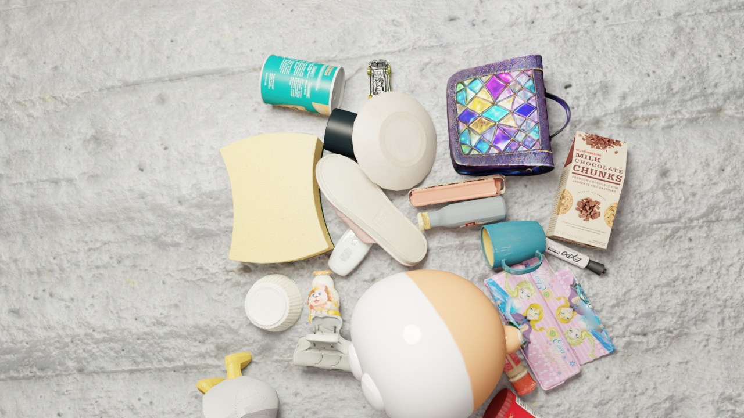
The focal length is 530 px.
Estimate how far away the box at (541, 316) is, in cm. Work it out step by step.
Opposite edges: (500, 271), (563, 383)
Actual span across the view ≈ 24.1 cm
Span in pixels = sqrt((563 - 500)^2 + (383 - 271)^2) = 129 px
Distance from the camera = focal length * actual span / span in pixels = 530 * 24.1 / 129 = 99.0 cm
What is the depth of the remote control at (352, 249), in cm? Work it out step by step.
Opposite edges: (359, 239), (334, 273)
Actual span across the view ≈ 8.4 cm
Span in pixels = sqrt((359 - 334)^2 + (273 - 239)^2) = 42 px
Distance from the camera = focal length * actual span / span in pixels = 530 * 8.4 / 42 = 106.0 cm
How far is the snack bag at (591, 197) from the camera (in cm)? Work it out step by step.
Opposite edges: (603, 136), (575, 244)
Actual span across the view ≈ 20.8 cm
Span in pixels = sqrt((603 - 575)^2 + (244 - 136)^2) = 112 px
Distance from the camera = focal length * actual span / span in pixels = 530 * 20.8 / 112 = 98.4 cm
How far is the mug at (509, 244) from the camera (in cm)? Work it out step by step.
Opposite edges: (481, 246), (546, 246)
Actual span across the view ≈ 11.9 cm
Span in pixels = 546 - 481 = 65 px
Distance from the camera = focal length * actual span / span in pixels = 530 * 11.9 / 65 = 97.0 cm
